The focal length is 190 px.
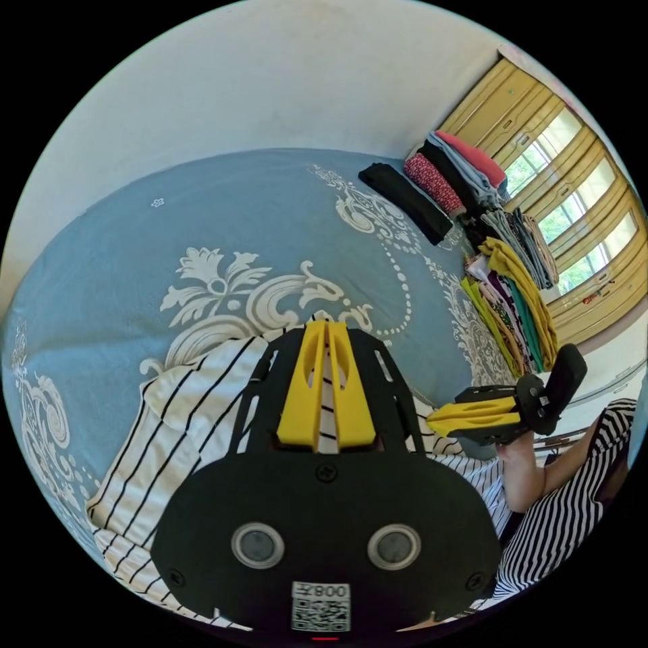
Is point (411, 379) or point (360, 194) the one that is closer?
point (411, 379)

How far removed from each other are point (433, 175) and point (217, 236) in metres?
0.990

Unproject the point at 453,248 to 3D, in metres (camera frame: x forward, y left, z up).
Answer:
(0.545, -0.444, 0.285)

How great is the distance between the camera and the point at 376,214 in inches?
16.36

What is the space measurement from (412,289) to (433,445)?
276 millimetres

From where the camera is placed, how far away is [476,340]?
38.4cm

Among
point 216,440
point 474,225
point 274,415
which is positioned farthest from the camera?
point 474,225

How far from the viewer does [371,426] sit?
0.065 m

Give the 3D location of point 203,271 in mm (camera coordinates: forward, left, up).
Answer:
(202, 154, 73)

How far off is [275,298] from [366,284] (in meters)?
0.151

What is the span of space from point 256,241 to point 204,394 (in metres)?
0.214

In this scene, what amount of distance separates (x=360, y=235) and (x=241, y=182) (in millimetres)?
263

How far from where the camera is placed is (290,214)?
29.7 centimetres

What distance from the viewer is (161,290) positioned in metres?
0.173

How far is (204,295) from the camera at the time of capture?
7.65 inches

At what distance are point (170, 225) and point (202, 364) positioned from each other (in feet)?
0.739

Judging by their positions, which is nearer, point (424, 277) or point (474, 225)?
point (424, 277)

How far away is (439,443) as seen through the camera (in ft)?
0.750

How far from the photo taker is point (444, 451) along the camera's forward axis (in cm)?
22.5

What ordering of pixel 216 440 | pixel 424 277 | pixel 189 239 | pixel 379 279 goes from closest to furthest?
pixel 216 440, pixel 189 239, pixel 379 279, pixel 424 277

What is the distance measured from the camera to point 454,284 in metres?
0.433

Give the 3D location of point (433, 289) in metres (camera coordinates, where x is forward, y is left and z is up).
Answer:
(0.377, -0.234, 0.089)

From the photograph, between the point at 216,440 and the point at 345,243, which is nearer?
the point at 216,440
